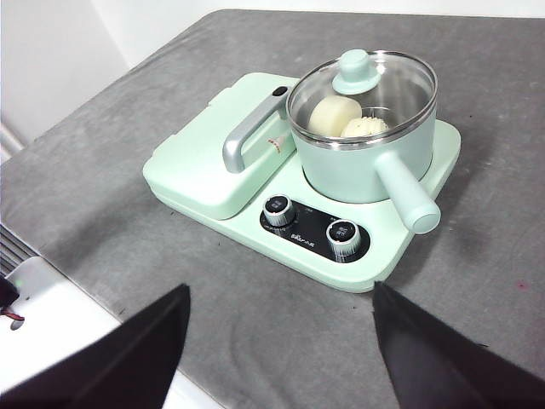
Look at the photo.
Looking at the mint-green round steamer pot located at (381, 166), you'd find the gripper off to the left in this shot.
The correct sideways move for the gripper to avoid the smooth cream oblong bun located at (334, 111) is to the left.
